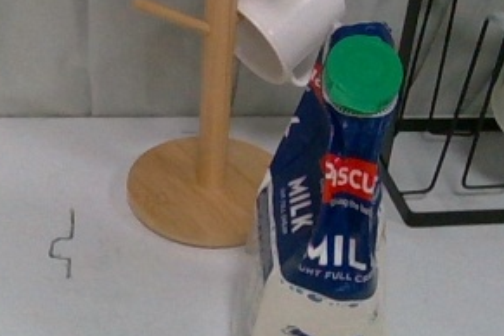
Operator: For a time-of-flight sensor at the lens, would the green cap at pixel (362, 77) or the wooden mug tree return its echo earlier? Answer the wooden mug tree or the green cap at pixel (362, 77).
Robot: the green cap
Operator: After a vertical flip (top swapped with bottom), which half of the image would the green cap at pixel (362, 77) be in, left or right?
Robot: right
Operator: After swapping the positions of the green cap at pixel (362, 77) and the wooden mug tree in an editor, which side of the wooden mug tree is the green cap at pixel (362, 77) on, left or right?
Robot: left
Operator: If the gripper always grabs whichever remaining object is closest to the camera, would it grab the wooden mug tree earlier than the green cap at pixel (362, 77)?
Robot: no
